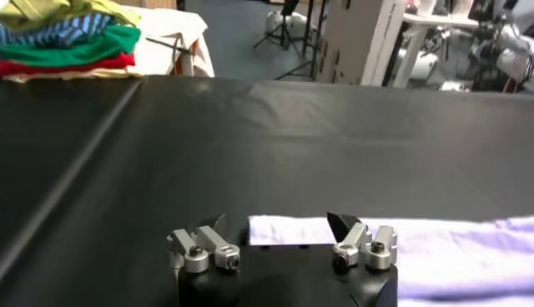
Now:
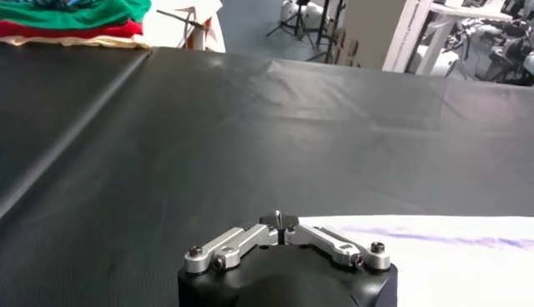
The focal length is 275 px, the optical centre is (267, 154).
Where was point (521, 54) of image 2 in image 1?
[491, 56]
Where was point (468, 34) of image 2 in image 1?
[443, 38]
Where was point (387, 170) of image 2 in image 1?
[356, 178]
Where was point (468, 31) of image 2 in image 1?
[443, 35]
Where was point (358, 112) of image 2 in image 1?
[332, 126]
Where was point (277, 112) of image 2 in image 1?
[260, 131]
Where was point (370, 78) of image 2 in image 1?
[344, 94]
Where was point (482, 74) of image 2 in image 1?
[462, 73]
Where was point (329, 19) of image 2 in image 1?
[312, 29]
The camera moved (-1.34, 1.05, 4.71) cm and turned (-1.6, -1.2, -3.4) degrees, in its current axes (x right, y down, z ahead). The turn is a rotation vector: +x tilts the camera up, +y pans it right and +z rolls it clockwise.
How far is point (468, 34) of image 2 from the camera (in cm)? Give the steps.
Same point in image 1: (443, 38)
Lens distortion: small
With the camera's turn undone = (443, 38) rotated by (1.6, 1.2, 3.4) degrees = (460, 38)
Parallax in x = 460 - 468 = -8 px, too small to triangulate
Depth by eye ≈ 182.7 cm
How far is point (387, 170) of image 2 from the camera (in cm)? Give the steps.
Same point in image 1: (356, 178)
Lens distortion: small
With the camera's turn undone = (356, 178) rotated by (1.6, 1.2, 3.4) degrees = (361, 176)
Parallax in x = 361 - 387 = -26 px
Pixels from centre = 361 - 267 = 94 px
Depth = (focal length · move right - pixels from centre · move ahead) / parallax = (275 · (-1.34) - 94 · 4.71) / (-26) = (-368.5 - 442.74) / (-26) = -811.24 / (-26) = 31.2 cm
